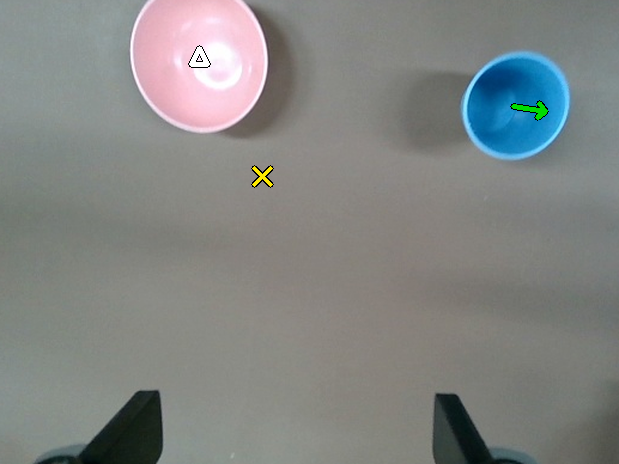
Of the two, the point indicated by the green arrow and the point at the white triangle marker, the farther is the point at the white triangle marker.
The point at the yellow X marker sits 21 inches from the camera.
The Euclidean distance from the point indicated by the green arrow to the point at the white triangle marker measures 14 inches.
